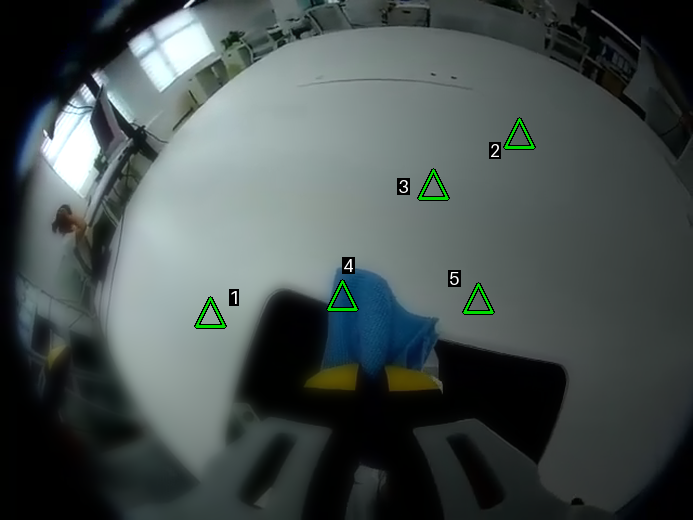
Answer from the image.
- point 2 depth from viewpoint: 19.5cm.
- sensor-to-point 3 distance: 18.2cm.
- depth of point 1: 17.4cm.
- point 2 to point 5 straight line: 22.5cm.
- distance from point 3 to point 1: 23.0cm.
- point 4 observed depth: 12.4cm.
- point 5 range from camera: 14.0cm.
